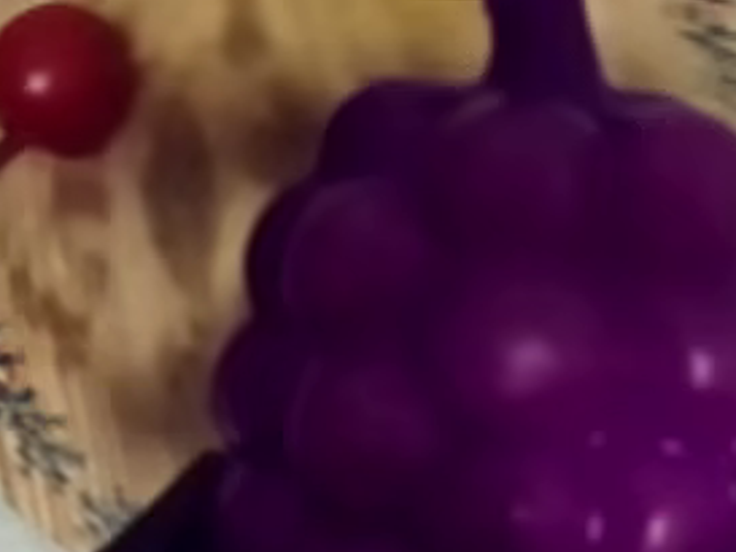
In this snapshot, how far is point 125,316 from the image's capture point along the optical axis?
32.4cm

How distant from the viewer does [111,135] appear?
0.315 metres

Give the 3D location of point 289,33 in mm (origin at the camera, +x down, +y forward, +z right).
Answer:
(-78, 334, -26)

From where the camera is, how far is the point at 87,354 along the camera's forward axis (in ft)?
1.054

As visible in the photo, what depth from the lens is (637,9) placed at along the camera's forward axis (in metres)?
0.333

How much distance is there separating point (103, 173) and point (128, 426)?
8.0 centimetres

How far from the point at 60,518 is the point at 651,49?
9.56 inches

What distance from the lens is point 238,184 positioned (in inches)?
12.99

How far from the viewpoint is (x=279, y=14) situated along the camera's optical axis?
0.334 m

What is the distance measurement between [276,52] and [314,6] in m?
0.020

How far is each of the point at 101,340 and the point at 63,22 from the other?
0.098 m

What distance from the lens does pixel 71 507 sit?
312mm

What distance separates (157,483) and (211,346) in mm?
46

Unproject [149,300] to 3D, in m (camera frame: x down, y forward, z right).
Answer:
(0.008, 0.325, -0.069)

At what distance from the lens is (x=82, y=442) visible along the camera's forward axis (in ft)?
1.037

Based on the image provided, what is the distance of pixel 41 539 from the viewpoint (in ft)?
1.047

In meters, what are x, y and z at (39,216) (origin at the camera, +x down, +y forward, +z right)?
(-0.018, 0.324, -0.106)
